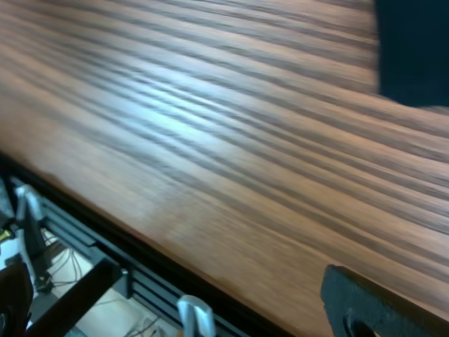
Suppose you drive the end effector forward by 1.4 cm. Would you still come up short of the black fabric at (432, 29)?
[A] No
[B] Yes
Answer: B
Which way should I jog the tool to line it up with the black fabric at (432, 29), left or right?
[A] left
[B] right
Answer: B
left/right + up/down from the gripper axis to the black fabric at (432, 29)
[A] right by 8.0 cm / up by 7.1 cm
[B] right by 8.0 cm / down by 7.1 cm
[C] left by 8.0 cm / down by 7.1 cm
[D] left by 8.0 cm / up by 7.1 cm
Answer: A
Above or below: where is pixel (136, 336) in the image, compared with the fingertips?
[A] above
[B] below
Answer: B
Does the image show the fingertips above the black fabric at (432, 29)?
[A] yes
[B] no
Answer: B
